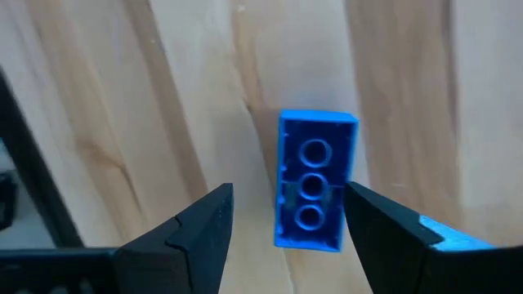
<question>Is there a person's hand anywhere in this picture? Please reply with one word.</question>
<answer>No</answer>
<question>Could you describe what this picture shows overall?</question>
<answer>A bright blue rectangular piece with three round features in a row lies on a surface with a striped wood-grain look. Two dark gripper fingers reach in from the bottom of the view, one on either side of the piece's lower end. Part of another blue item is visible near the lower right, behind one of the fingers.</answer>
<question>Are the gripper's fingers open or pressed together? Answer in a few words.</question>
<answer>Open, with a gap between them</answer>
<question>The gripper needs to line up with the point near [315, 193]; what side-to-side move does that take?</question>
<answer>right: 0.012m</answer>
